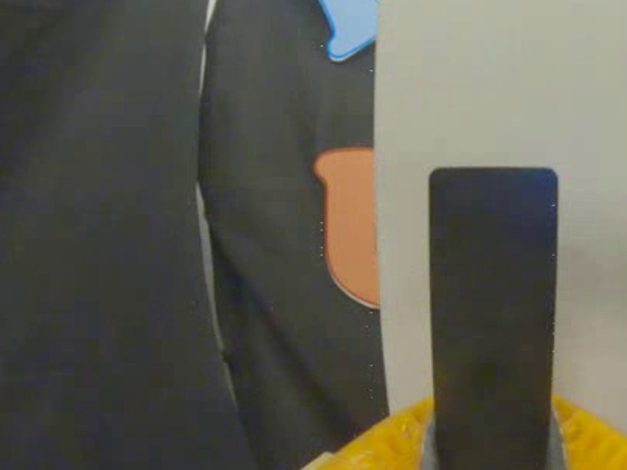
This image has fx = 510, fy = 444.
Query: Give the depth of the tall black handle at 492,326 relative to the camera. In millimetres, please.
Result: 123 millimetres
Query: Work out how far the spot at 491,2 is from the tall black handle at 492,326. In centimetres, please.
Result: 12.5 centimetres
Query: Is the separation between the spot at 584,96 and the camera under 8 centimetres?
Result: no
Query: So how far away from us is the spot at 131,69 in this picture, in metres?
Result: 1.080 metres
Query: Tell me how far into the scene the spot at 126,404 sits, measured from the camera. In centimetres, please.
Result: 108.4 centimetres
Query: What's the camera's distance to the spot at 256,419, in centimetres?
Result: 130.0 centimetres
